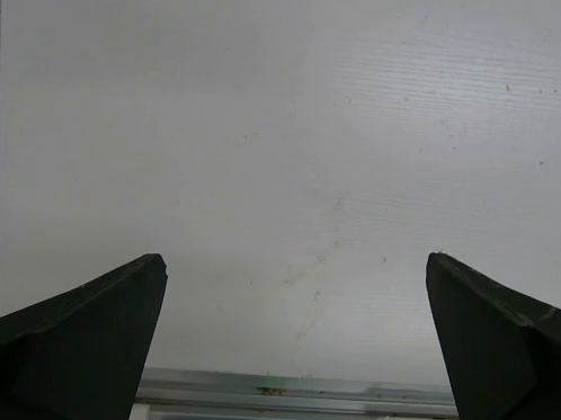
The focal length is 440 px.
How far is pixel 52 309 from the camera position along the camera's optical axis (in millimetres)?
99

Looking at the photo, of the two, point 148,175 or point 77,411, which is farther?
point 148,175

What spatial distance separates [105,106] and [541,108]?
368 mm

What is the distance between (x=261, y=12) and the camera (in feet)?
1.17

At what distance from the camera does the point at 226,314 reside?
0.39 meters

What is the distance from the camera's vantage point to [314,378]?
1.304ft

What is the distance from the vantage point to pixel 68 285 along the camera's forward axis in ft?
1.26

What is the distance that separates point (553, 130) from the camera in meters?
0.37

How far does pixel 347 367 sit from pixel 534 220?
0.705 ft

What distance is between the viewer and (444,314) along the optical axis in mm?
128

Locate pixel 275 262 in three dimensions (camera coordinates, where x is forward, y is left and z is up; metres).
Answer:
(0.383, 0.004, -0.046)

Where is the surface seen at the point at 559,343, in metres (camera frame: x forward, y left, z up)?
(0.068, -0.045, -0.022)

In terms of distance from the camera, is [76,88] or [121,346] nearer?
[121,346]

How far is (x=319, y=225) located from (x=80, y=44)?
0.794 ft

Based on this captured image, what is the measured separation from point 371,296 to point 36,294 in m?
0.29

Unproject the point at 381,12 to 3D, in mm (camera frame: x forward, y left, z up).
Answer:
(357, -83, 162)

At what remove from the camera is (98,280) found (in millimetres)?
120

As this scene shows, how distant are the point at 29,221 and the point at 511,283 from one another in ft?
1.39

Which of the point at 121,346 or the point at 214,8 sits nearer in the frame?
the point at 121,346

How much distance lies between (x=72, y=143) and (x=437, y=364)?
0.37m

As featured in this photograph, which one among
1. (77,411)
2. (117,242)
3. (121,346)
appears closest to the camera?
(77,411)

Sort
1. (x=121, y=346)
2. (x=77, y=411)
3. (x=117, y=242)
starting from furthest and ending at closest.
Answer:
(x=117, y=242), (x=121, y=346), (x=77, y=411)

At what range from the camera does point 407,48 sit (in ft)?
1.18
